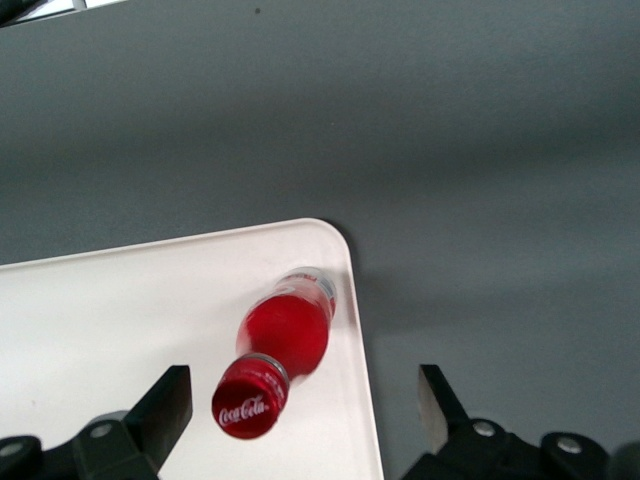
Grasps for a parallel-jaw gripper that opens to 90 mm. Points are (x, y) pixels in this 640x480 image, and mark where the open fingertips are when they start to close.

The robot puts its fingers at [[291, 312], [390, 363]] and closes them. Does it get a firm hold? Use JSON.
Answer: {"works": false, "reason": "misses"}

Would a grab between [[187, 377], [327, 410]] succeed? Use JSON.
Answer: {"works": true}

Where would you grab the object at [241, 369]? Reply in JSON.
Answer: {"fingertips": [[210, 351], [309, 399]]}

